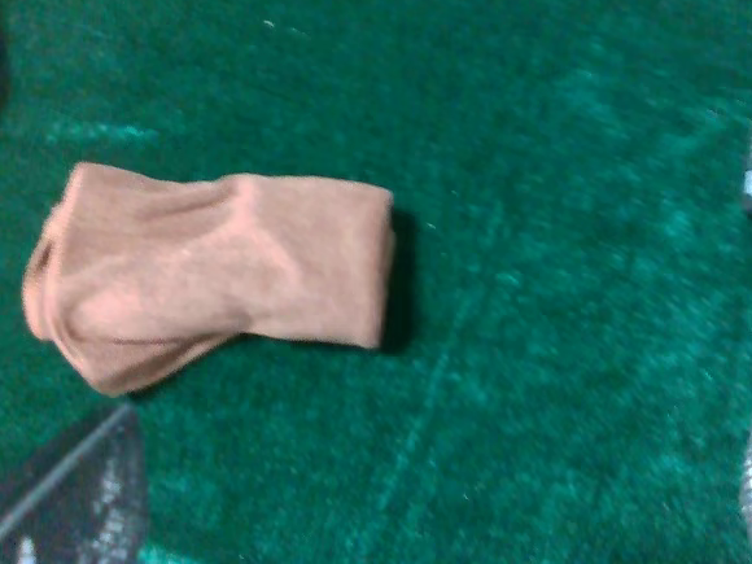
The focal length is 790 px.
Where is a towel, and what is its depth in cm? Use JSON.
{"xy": [214, 272], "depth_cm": 37.9}
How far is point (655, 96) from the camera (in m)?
0.420
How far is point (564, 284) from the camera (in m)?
0.417
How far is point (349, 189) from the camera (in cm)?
38.5
